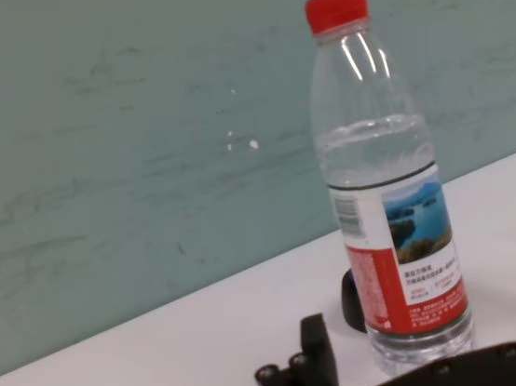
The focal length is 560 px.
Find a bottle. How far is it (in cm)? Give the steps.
Pixel: (373, 145)
Edges: (330, 191), (434, 161)
Span in the image = √((434 − 330)² + (191 − 161)²) = 108 px
Actual span ≈ 5.8 cm
Depth = focal length × actual span ÷ span in the image = 560 × 5.8 ÷ 108 = 30.1 cm
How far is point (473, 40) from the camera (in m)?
0.694
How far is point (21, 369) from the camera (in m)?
0.497
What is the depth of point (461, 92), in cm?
69.6
